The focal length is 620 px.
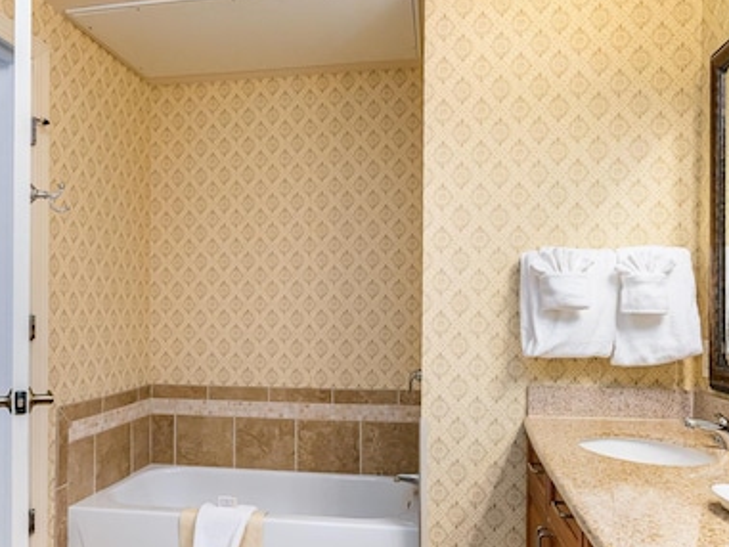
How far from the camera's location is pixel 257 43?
2.92m

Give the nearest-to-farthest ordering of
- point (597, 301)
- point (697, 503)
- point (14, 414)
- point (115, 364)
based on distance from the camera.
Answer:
point (697, 503)
point (14, 414)
point (597, 301)
point (115, 364)

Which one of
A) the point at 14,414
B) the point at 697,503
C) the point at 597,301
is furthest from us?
the point at 597,301

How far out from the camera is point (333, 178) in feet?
10.8

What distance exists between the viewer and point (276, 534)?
242 cm

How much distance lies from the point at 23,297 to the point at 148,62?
6.24ft

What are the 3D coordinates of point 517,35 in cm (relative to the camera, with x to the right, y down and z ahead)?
(55, -86, 236)

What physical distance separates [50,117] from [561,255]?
207cm

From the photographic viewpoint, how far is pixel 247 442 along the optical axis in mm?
3246

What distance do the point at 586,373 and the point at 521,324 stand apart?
298 mm

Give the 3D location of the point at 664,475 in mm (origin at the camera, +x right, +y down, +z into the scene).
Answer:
(687, 466, 1460)

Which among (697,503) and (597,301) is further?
(597,301)

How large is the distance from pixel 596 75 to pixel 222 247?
1968 mm

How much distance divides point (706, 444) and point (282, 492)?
6.66 feet

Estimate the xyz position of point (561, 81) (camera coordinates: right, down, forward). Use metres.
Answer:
(0.70, -0.69, 2.34)

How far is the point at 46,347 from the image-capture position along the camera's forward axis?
7.90 feet

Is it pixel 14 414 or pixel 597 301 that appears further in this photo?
pixel 597 301

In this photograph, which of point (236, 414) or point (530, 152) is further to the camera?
point (236, 414)

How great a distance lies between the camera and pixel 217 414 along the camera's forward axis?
3283mm

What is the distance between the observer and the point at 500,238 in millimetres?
2317

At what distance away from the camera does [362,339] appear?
10.6 feet

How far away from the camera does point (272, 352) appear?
3.28 meters

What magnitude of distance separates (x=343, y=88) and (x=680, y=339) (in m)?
2.03
